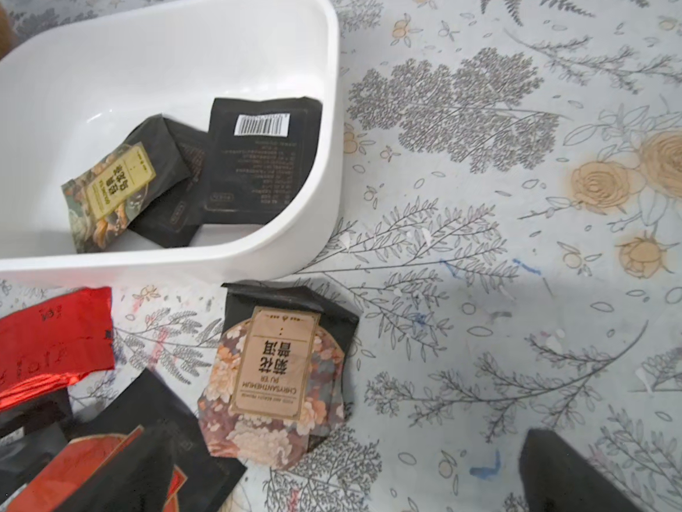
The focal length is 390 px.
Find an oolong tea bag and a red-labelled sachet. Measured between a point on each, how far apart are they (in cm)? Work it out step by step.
Oolong tea bag: pixel (109, 194), depth ≈ 26.5 cm
Red-labelled sachet: pixel (27, 355), depth ≈ 20.9 cm
Offset in the image plane ≈ 8.5 cm
Depth offset = 26.5 - 20.9 = 5.6 cm
Straight-line distance = √(offset in the image plane² + depth offset²) = √(8.5² + 5.6²) = 10.2 cm
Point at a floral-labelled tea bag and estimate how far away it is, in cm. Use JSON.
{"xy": [272, 401], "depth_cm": 18.8}
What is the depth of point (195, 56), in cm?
26.9
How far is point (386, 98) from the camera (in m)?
0.26
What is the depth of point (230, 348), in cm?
20.5
